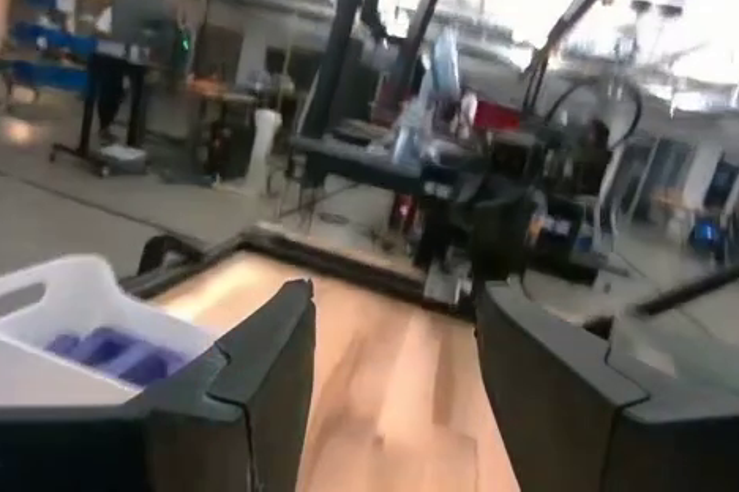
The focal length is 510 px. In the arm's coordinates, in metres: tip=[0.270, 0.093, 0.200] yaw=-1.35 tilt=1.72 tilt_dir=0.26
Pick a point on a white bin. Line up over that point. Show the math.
White bin: pixel (0, 371)
Going straight down, the gripper lands: below the image
Offset right in the image ≈ -0.184 m
Offset up in the image ≈ 0.165 m
Image right, in the arm's axes = (cos(yaw), sin(yaw)) = (cos(-1.35), sin(-1.35)) = (0.219, -0.976)
Image up, in the arm's axes = (-sin(yaw), cos(yaw)) = (0.976, 0.219)
Move = offset right × image right + offset up × image up = -0.184 × (0.219, -0.976) + 0.165 × (0.976, 0.219) = (0.121, 0.216) m
Goal = tip + move = (0.270, 0.093) + (0.121, 0.216) = (0.391, 0.309) m
Length of the move = √(0.121² + 0.216²) = 0.248 m
Lined up before moving (within 0.02 m)? 0.248 ≥ 0.02, so no
